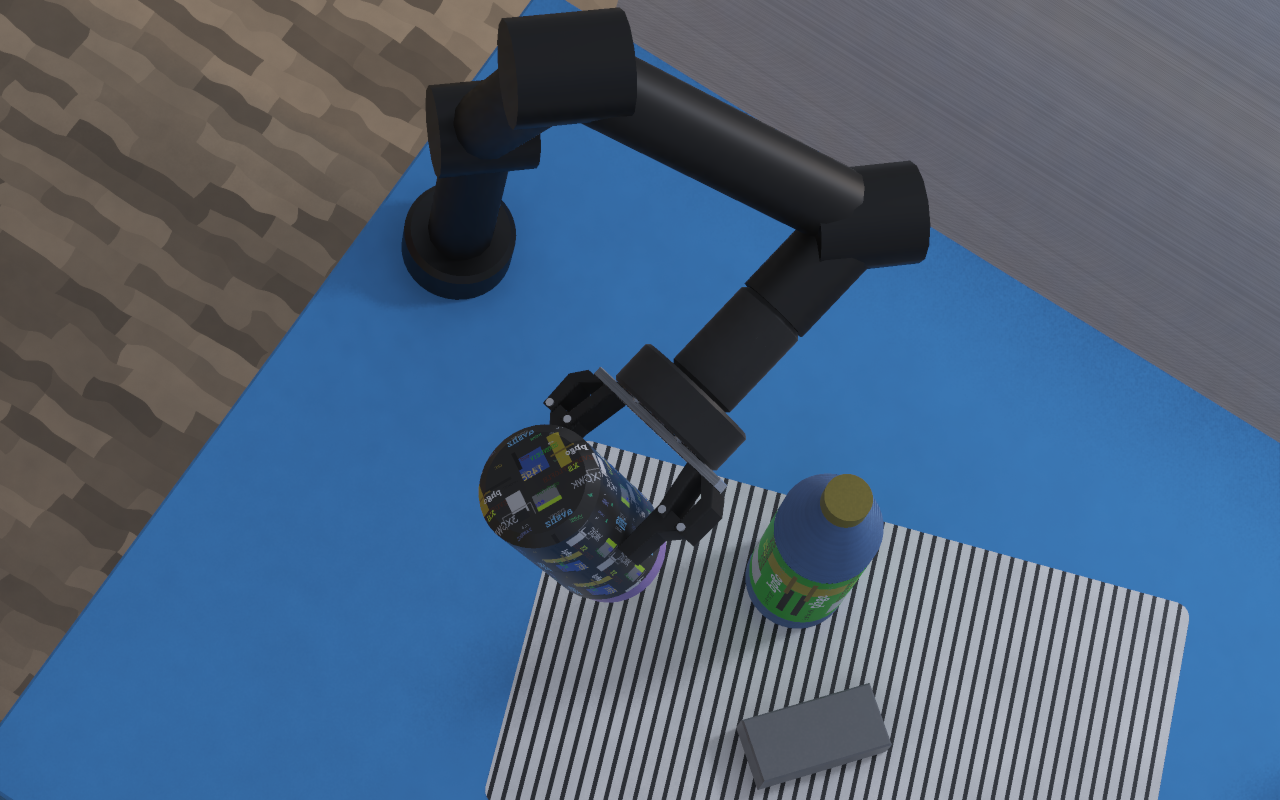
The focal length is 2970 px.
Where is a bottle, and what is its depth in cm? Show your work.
Position in the image: (814, 550)
Edges: (772, 520), (858, 578)
Apparent size = √((858 − 772)² + (578 − 520)²) = 104 px
Actual size ≈ 6.4 cm
Distance from the camera = focal length × actual size / apparent size = 2970 × 6.4 / 104 = 182.8 cm
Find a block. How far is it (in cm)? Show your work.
Position in the image: (813, 736)
Edges: (746, 756), (880, 716)
Apparent size = √((880 − 746)² + (756 − 716)²) = 140 px
Actual size ≈ 9.1 cm
Distance from the camera = focal length × actual size / apparent size = 2970 × 9.1 / 140 = 193.1 cm
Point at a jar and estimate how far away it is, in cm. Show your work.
Position in the image: (567, 512)
Edges: (535, 564), (611, 465)
Apparent size = √((611 − 535)² + (564 − 465)²) = 125 px
Actual size ≈ 6.6 cm
Distance from the camera = focal length × actual size / apparent size = 2970 × 6.6 / 125 = 156.8 cm
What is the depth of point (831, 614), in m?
1.93
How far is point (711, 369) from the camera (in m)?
1.61
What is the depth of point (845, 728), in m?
1.89
